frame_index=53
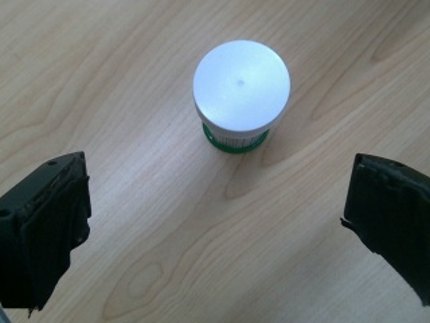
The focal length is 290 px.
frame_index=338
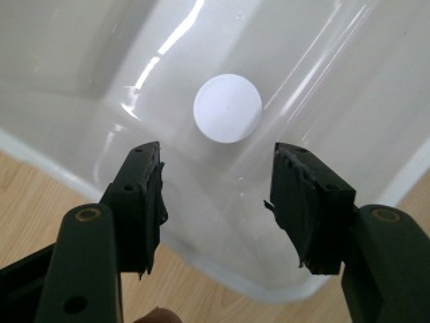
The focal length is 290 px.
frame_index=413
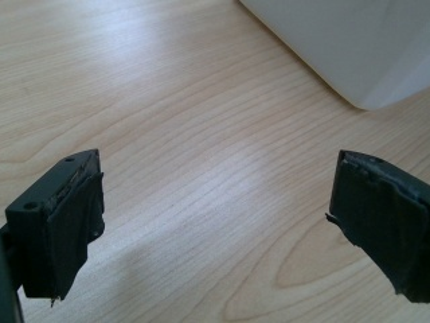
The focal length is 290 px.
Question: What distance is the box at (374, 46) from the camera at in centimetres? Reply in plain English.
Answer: Depth: 15.7 centimetres.

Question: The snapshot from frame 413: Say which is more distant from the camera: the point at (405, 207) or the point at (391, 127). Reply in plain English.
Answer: It's the point at (391, 127).

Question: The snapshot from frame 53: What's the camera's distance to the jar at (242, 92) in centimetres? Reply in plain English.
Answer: Around 12.1 centimetres.

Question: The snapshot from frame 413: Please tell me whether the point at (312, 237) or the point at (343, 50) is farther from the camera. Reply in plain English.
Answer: The point at (343, 50) is the farther one.

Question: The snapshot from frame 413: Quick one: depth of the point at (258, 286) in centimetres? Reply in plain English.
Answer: Estimated at 13.2 centimetres.

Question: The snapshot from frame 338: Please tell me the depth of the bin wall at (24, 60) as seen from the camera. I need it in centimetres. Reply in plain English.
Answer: The camera is 14.6 centimetres from the bin wall at (24, 60).

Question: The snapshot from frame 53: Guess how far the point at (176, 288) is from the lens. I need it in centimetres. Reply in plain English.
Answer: Close to 16.1 centimetres.

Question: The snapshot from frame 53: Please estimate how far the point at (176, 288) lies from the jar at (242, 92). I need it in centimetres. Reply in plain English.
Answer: Roughly 11.2 centimetres.

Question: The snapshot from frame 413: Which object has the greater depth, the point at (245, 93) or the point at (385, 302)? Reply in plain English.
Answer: the point at (245, 93)

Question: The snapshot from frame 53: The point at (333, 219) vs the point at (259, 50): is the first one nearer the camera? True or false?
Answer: False

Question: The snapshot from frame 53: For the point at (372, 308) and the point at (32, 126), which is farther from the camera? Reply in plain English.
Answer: The point at (32, 126) lies farther out.

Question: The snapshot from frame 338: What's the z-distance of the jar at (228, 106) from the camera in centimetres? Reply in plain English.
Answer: I'd say 18.3 centimetres.

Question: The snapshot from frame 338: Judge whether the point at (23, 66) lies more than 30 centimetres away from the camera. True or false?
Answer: False

